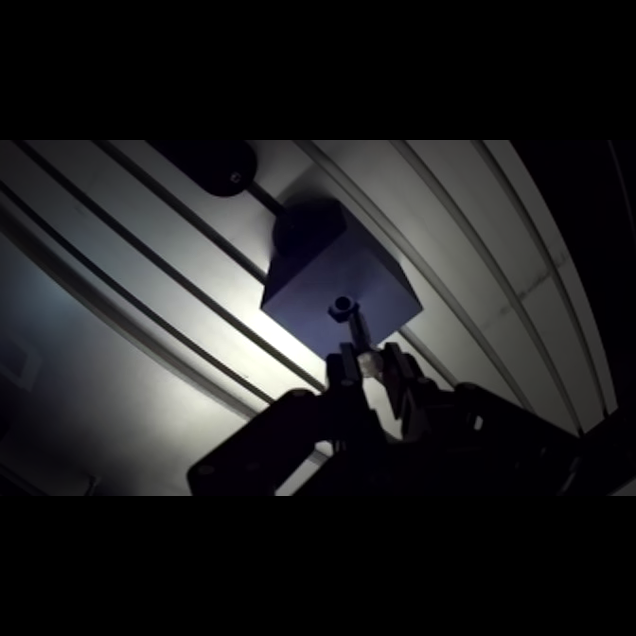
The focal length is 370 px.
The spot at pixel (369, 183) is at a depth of 24.9cm.
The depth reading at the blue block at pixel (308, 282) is 21.6cm.
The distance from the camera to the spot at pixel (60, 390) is 35.6cm.
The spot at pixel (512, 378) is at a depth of 35.9cm.
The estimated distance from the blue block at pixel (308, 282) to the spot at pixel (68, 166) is 22.4cm.
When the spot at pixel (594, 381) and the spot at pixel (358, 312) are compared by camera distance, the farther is the spot at pixel (594, 381).
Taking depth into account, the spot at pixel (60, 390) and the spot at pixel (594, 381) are 67.8cm apart.
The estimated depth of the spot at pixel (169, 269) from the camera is 29.4cm.
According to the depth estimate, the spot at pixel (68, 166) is 23.4cm from the camera.
